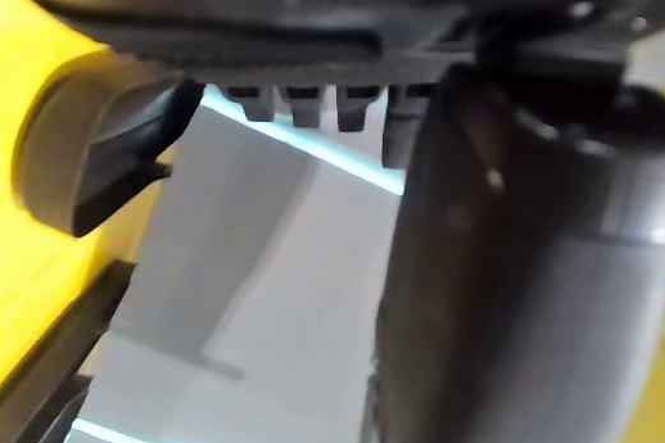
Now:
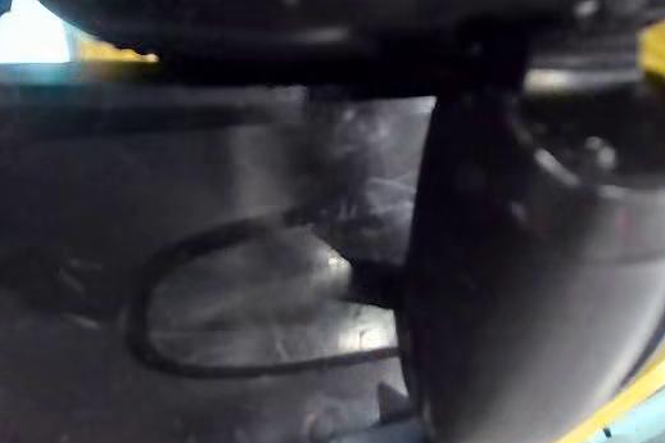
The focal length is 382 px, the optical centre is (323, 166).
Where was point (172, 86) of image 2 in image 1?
moved
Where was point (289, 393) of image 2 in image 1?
out of view
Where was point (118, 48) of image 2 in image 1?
moved
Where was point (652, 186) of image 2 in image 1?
moved
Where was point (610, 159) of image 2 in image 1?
moved
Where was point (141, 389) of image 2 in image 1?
out of view
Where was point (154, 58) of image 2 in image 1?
moved
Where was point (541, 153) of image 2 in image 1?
moved
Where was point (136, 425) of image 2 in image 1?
out of view
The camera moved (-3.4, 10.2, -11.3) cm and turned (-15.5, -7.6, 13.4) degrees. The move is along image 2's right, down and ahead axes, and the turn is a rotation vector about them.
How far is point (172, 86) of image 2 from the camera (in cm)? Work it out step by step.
Match in image 1: it moved, so can't triangulate
Depth ≈ 6.4 cm
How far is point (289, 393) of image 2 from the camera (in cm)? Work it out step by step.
Match in image 1: out of view, so can't triangulate
Depth ≈ 9.7 cm
